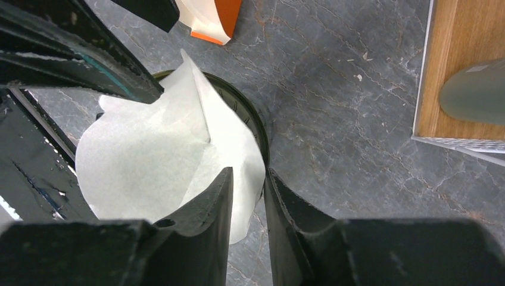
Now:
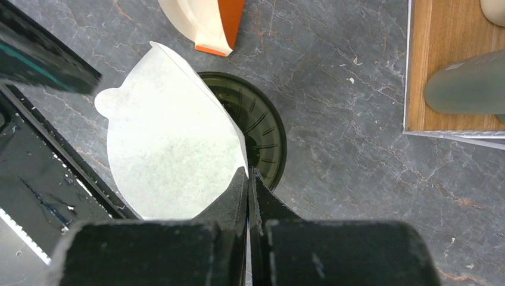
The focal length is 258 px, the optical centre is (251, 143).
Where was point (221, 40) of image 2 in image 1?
[218, 27]
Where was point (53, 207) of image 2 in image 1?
[44, 191]
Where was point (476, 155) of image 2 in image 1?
[491, 166]
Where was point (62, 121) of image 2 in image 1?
[54, 106]
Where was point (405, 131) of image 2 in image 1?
[414, 136]
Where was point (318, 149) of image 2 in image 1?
[317, 150]
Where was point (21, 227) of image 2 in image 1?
[14, 210]
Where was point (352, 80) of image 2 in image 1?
[360, 77]
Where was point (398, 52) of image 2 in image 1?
[414, 48]
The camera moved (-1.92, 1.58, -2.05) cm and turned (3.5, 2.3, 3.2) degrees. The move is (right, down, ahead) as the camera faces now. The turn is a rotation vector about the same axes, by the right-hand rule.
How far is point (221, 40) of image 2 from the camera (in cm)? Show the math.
In image 1: (218, 27)
Lens distortion: small
With the camera's turn undone = (218, 27) rotated by (-3.5, -2.3, -3.2) degrees = (202, 47)
Parallax in x = 202 - 221 = -19 px
Pixels from centre = 202 - 251 = -49 px
Depth = (focal length · move right - pixels from centre · move ahead) / parallax = (258 · (-1.92) - (-49) · (-2.05)) / (-19) = (-495.36 - 100.45) / (-19) = -595.81 / (-19) = 31.4 cm
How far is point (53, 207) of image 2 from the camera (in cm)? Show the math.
In image 1: (44, 191)
Lens distortion: small
With the camera's turn undone = (44, 191) rotated by (-3.5, -2.3, -3.2) degrees = (27, 222)
Parallax in x = 27 - 53 = -26 px
Pixels from centre = 27 - 251 = -224 px
Depth = (focal length · move right - pixels from centre · move ahead) / parallax = (258 · (-1.92) - (-224) · (-2.05)) / (-26) = (-495.36 - 459.2) / (-26) = -954.56 / (-26) = 36.7 cm
